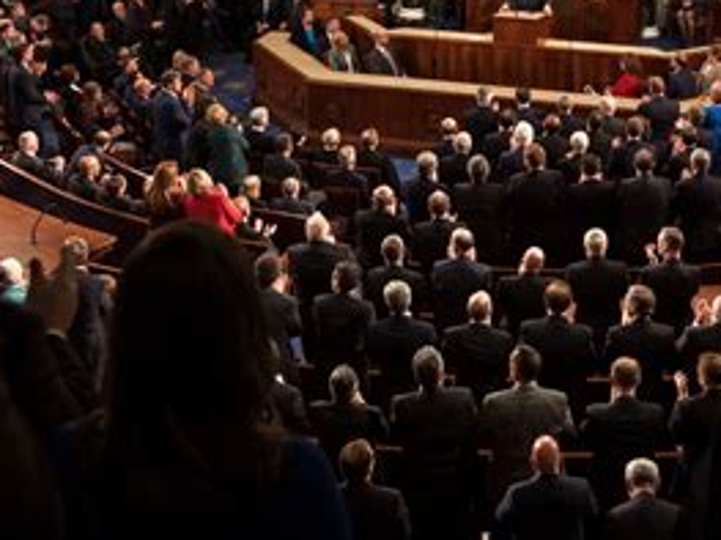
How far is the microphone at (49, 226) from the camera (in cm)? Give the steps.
Edges: (47, 207), (47, 250)
Real size across the line of sight ≈ 34.1 cm
Apparent size = 250 - 207 = 43 px
Focal length ≈ 1610 px
Depth = focal length × real size / apparent size = 1610 × 34.1 / 43 = 1276.8 cm
